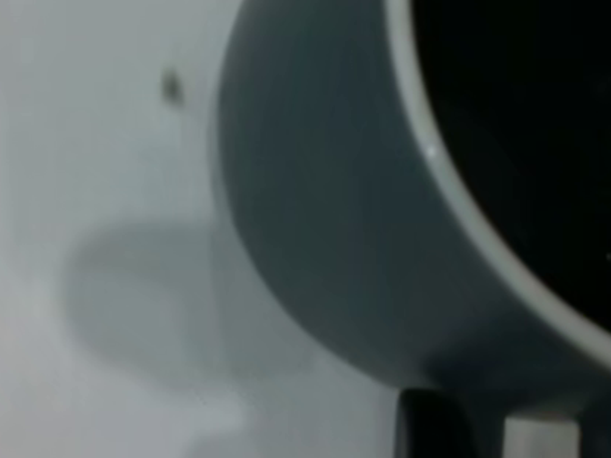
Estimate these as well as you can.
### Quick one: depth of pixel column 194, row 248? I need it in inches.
7.1

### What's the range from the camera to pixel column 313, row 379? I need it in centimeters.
18.4

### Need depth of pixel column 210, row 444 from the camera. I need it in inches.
7.0

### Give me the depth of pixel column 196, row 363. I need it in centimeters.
17.8

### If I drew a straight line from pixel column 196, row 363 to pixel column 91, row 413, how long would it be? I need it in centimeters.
2.2

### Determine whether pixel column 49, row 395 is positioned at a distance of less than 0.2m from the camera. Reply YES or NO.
YES

